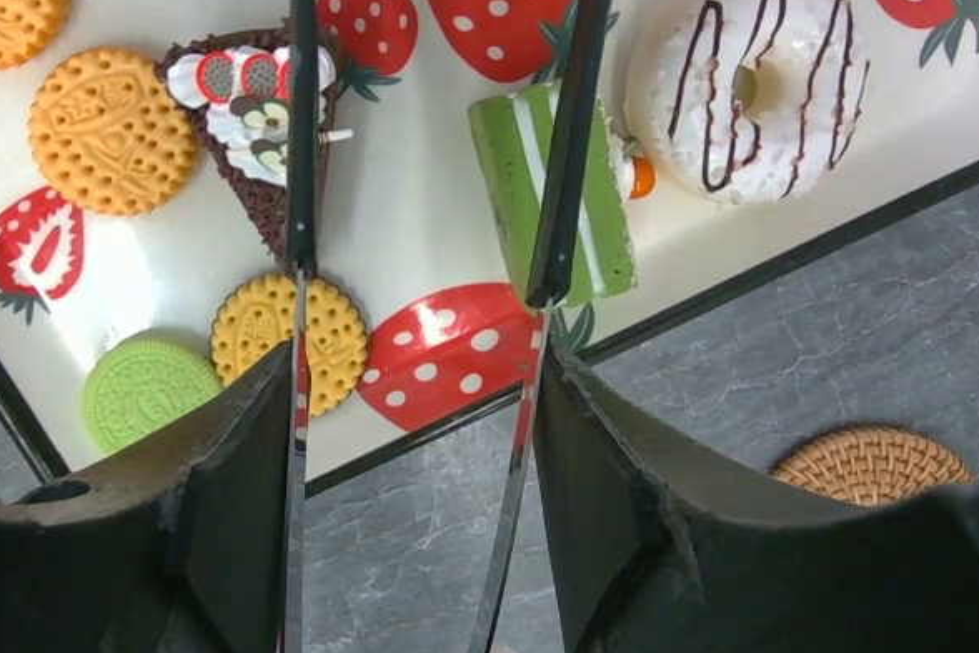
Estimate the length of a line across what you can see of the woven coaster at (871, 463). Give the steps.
Physical size ≈ 7.3 cm
Edge pixels: (773, 464), (968, 464)
Size in pixels = 968 - 773 = 195 px
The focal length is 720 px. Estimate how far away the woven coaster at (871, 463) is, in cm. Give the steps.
Depth = focal length · physical size / size in pixels = 720 · 7.3 / 195 = 27.0 cm
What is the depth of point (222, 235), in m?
0.224
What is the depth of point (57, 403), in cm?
22.5
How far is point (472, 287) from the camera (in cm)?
23.4
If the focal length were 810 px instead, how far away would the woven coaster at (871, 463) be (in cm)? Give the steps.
Depth = focal length · physical size / size in pixels = 810 · 7.3 / 195 = 30.3 cm
